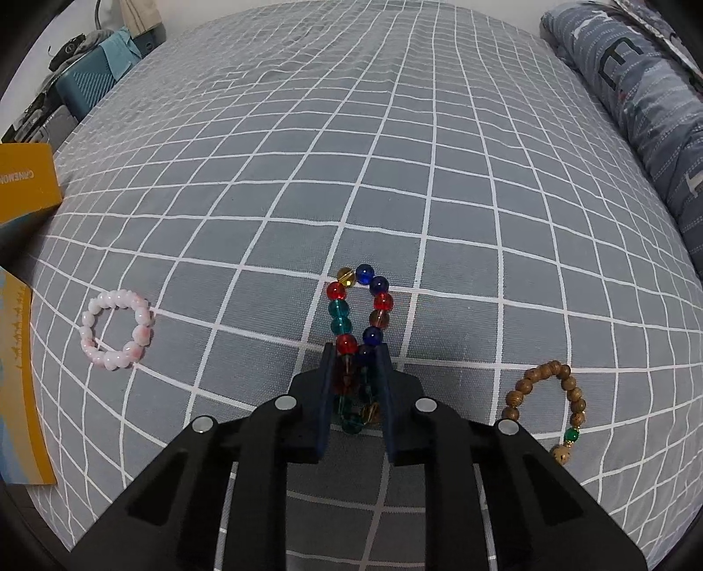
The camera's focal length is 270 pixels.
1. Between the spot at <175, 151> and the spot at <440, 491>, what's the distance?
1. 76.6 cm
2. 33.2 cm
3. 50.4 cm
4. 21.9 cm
2. 33.2 cm
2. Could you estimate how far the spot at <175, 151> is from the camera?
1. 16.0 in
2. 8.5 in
2. 8.5 in
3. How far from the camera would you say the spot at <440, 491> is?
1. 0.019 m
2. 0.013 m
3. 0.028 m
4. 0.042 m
4. 0.042 m
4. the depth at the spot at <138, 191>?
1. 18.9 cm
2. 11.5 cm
1. 18.9 cm
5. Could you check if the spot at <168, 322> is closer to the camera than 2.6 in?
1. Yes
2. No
2. No
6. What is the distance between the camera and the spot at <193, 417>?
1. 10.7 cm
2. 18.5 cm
1. 10.7 cm
